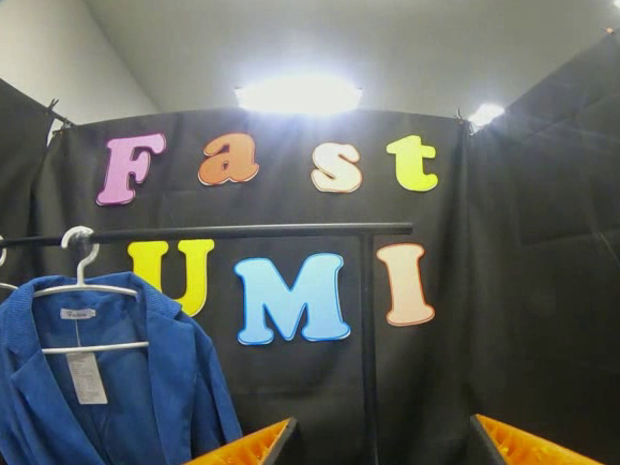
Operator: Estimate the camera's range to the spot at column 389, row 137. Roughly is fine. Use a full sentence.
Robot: The range from the camera to the spot at column 389, row 137 is 1.4 m.
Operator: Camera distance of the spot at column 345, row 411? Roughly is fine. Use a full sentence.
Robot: Relative to the camera, the spot at column 345, row 411 sits at a depth of 1.0 m.
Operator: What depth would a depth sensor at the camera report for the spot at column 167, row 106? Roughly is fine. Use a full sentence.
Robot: The camera's distance to the spot at column 167, row 106 comes out to 3.4 m.
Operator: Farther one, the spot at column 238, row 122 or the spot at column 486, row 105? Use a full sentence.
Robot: Between the spot at column 238, row 122 and the spot at column 486, row 105, the more distant from the lens is the spot at column 486, row 105.
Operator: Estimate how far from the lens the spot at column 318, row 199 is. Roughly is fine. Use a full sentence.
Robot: The spot at column 318, row 199 lies at roughly 1.3 m from the camera.
